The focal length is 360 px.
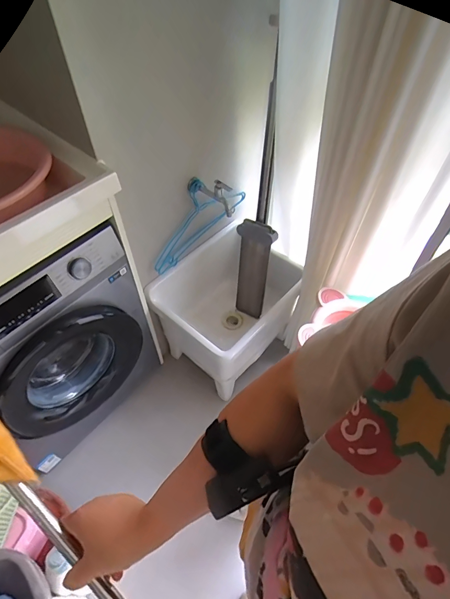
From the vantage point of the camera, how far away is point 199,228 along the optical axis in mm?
1237

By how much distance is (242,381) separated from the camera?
4.763 ft

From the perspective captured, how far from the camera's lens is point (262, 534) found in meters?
0.402

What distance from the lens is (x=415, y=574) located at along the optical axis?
0.565ft

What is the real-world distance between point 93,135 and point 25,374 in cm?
77.1

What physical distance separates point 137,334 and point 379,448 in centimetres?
106.2

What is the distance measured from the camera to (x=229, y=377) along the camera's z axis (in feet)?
4.501

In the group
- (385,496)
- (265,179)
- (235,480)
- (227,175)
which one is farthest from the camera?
(227,175)

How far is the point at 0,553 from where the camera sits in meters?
0.795

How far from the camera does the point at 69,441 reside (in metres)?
1.320

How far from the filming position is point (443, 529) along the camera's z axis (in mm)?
166

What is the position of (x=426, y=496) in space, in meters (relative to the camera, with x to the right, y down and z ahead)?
(0.099, 0.097, 0.177)

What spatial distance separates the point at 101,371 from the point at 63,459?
0.419m

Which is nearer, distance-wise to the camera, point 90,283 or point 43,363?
point 90,283

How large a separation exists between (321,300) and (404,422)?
923mm

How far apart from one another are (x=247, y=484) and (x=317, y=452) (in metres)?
0.128

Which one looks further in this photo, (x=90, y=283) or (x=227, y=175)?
(x=227, y=175)

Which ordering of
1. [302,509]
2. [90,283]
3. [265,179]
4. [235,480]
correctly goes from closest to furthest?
[302,509] → [235,480] → [90,283] → [265,179]

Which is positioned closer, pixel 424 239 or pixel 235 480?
pixel 235 480

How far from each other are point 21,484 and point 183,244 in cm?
93.8

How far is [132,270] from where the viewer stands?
1110 millimetres

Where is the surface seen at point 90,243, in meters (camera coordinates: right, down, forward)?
(-0.351, -0.147, 0.939)

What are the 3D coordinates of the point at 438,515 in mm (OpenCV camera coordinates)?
(101, 102, 170)
